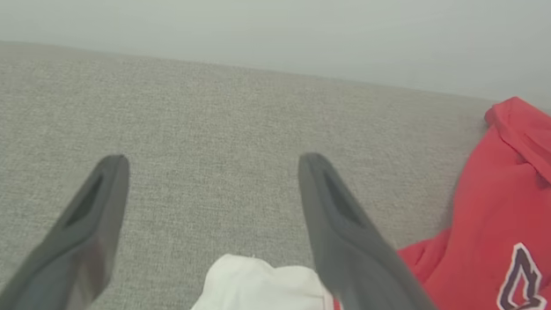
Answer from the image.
Input: Tell me which of the spot at 49,198 and the spot at 544,125 is more distant from the lens.
Output: the spot at 544,125
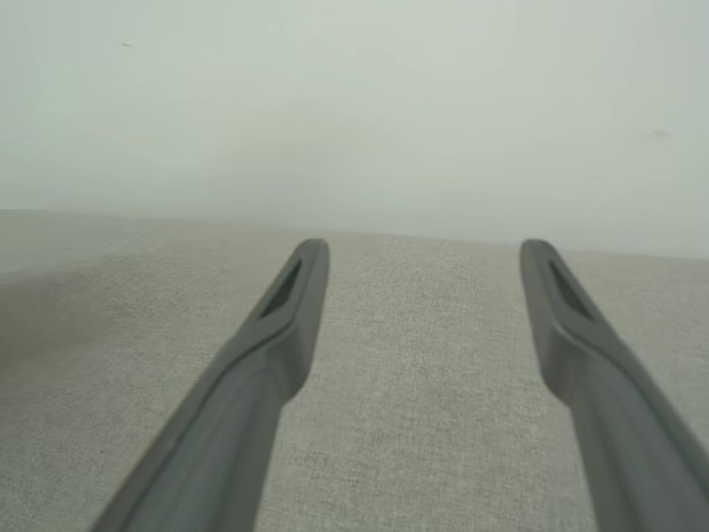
Input: Tell me which of the spot at 163,133 and the spot at 471,412 is more distant from the lens.
Output: the spot at 163,133
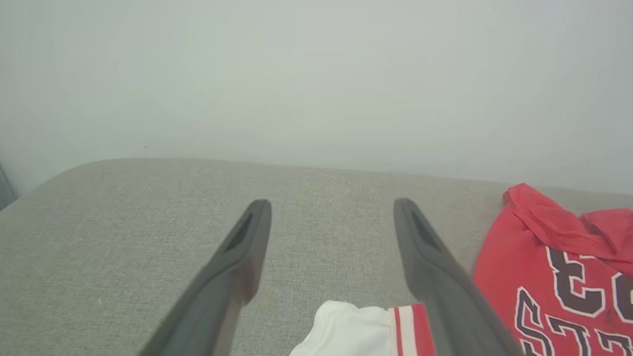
Input: Tell me which of the spot at 541,348 and the spot at 622,53 is more distant from the lens.
Output: the spot at 622,53
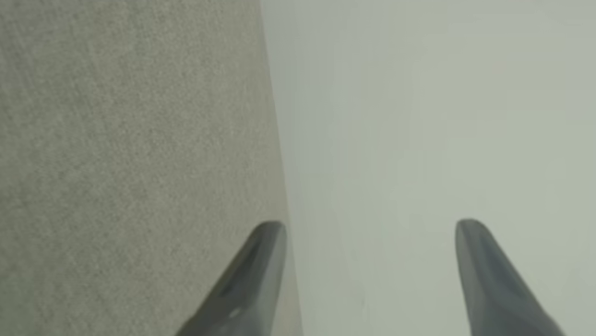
Input: Tell me which of the spot at 417,66 and the spot at 136,102 is more distant from the lens.
Output: the spot at 417,66
